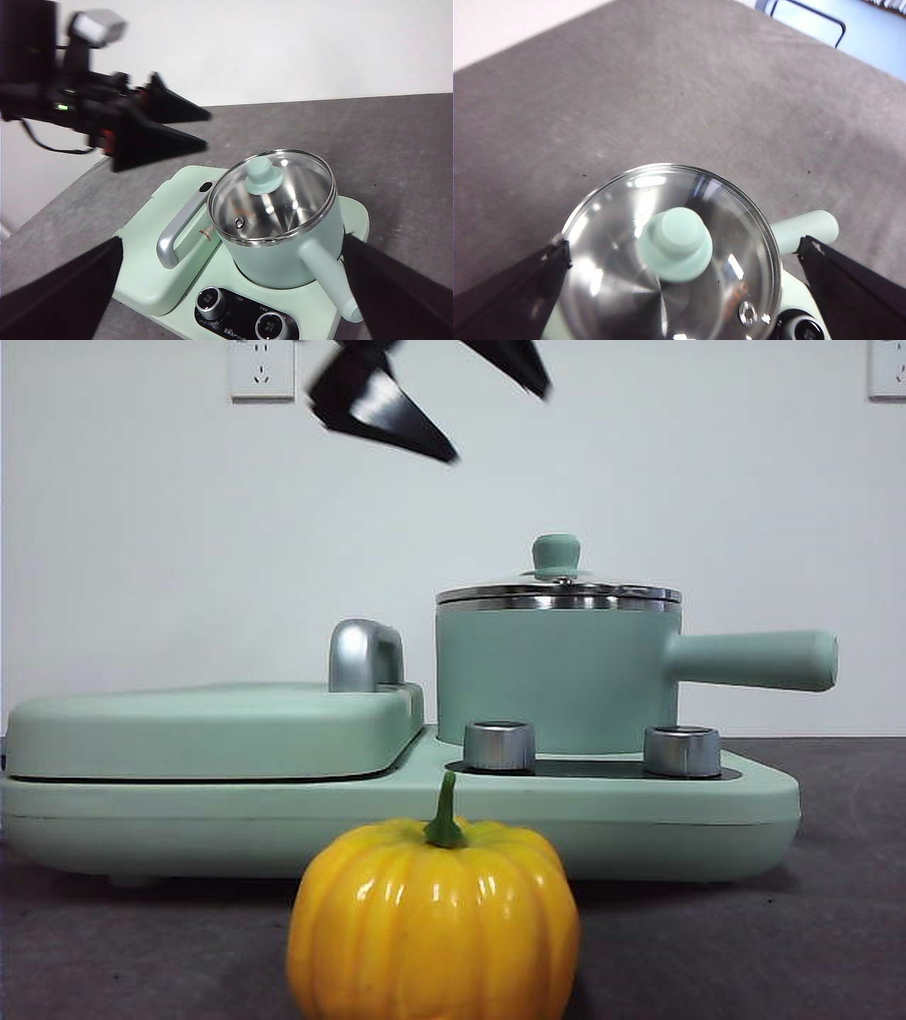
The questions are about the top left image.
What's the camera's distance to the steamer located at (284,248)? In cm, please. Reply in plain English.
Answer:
From the viewpoint of this photo, the steamer located at (284,248) is 33.5 cm away.
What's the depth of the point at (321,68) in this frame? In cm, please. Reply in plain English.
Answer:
The point at (321,68) is at a depth of 76.1 cm.
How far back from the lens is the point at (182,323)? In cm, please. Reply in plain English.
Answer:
The point at (182,323) appears at a camera distance of 38.8 cm.
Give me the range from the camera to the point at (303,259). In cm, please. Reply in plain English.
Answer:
The point at (303,259) has a depth from the camera of 34.1 cm.
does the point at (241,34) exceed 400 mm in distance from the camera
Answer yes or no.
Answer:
Yes
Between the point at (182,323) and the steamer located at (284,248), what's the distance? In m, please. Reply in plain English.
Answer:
The distance from the point at (182,323) to the steamer located at (284,248) is 0.164 m.
